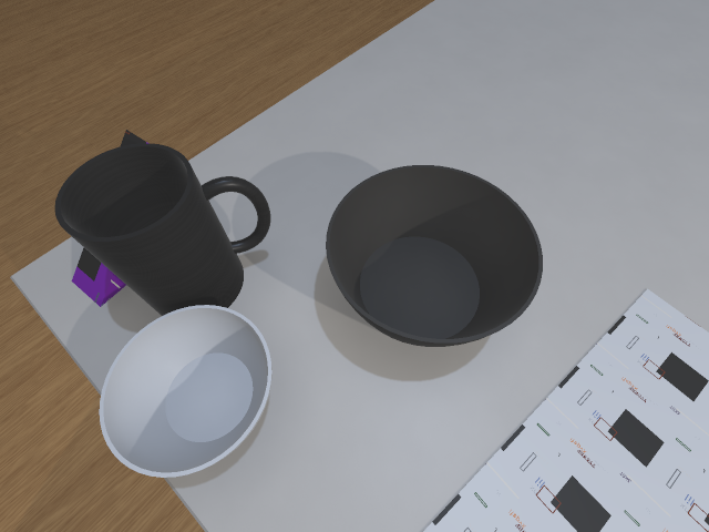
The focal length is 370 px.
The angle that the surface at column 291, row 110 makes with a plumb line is 90°.
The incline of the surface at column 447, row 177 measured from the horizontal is 78°.
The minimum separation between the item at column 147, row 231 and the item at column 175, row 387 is 0.3 in.
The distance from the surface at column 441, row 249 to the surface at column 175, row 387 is 9.2 in.
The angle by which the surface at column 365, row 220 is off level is 71°.
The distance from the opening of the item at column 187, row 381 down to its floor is 1.5 in.
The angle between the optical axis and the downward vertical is 31°.
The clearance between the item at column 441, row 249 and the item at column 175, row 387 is 2.3 in.
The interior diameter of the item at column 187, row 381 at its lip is 3.8 in.
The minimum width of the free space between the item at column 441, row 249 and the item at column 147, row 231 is 1.9 in.
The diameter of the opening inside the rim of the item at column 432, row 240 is 5.5 in.
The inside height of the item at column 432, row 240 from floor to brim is 2.5 in.
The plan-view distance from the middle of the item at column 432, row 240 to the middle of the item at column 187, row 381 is 7.0 in.
